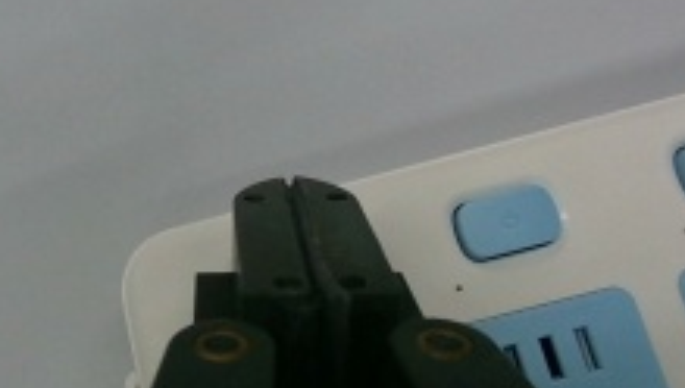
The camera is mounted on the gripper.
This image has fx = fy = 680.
what's the gap in depth from the spot at pixel x=476, y=195 to the spot at pixel x=345, y=107 ~0.036 m
Depth estimate for the spot at pixel x=176, y=295, please. ~0.128 m
How far does the camera sit from the spot at pixel x=286, y=195? ~0.115 m
please estimate depth for the spot at pixel x=552, y=189 ~0.134 m
Camera distance of the spot at pixel x=511, y=145? ~0.136 m
Can you tell how far the spot at pixel x=564, y=223 is from the camera? ~0.133 m
